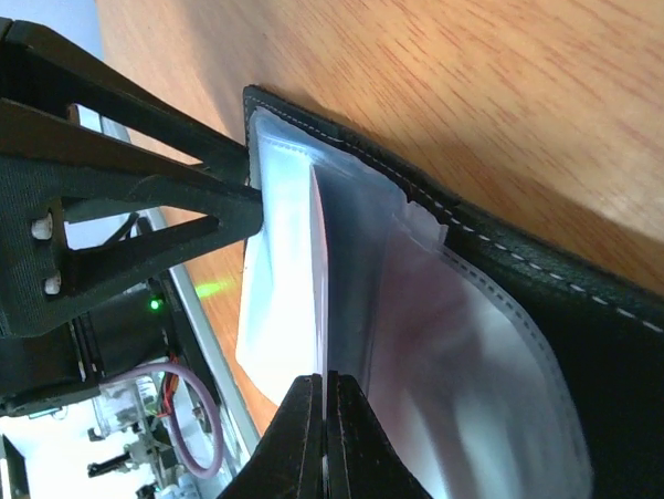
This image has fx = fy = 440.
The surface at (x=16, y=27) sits 122 millimeters from the camera.
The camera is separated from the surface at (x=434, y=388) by 90 millimeters.
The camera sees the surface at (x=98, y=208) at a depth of 159 millimeters.
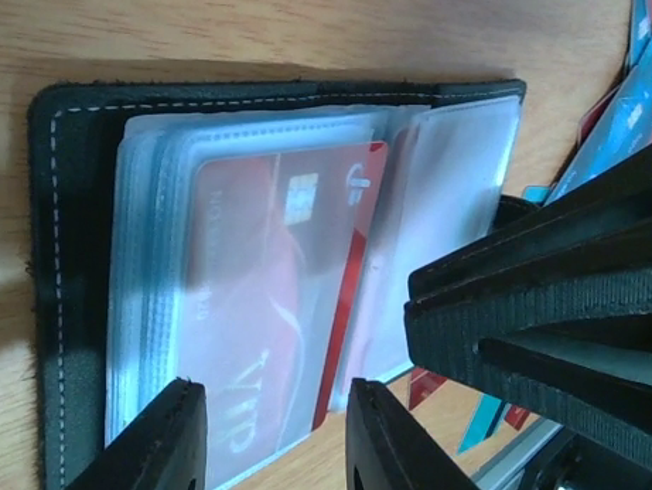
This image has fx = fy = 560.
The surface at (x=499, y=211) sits 190 millimeters from the camera.
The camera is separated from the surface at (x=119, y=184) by 85 millimeters.
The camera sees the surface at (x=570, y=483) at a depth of 510 millimeters.
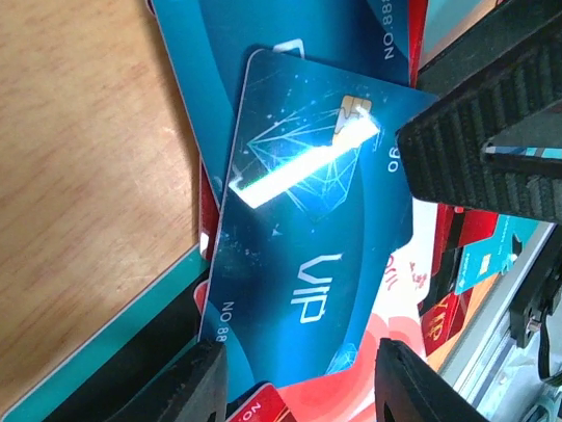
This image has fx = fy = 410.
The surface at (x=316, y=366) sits 119 millimeters from the camera.
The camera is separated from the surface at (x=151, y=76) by 69 millimeters.
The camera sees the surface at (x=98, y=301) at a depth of 75 millimeters.
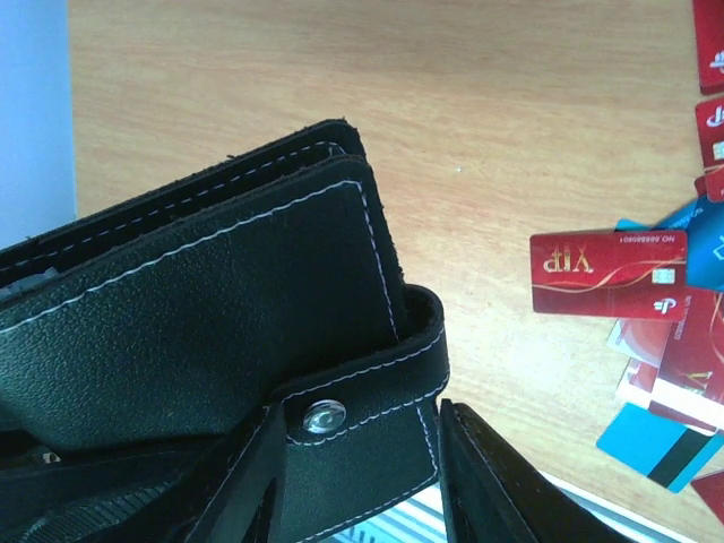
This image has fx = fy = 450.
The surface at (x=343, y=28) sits 325 millimeters from the camera.
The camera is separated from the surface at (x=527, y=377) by 316 millimeters.
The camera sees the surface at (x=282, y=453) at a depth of 96 millimeters.
